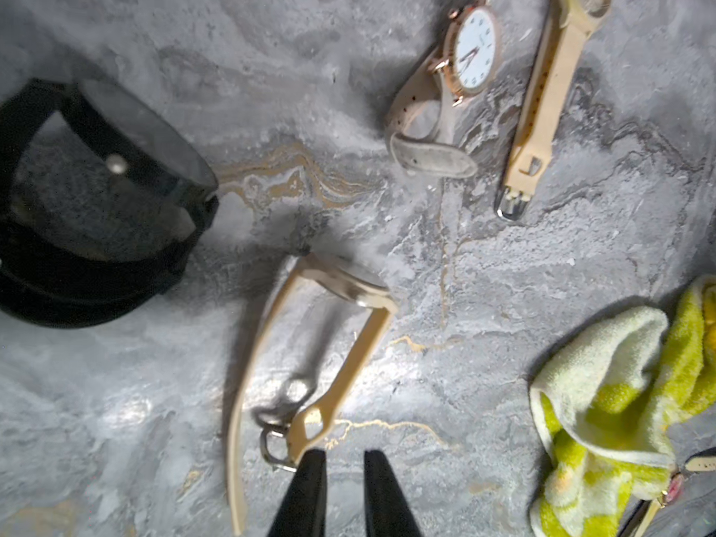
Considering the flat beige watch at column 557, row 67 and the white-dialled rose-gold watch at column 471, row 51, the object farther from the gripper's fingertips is the flat beige watch.
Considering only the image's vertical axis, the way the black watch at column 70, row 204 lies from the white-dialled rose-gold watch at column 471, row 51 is down.
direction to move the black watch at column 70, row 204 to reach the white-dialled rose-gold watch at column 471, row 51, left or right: right
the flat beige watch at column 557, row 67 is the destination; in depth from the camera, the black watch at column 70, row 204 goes farther
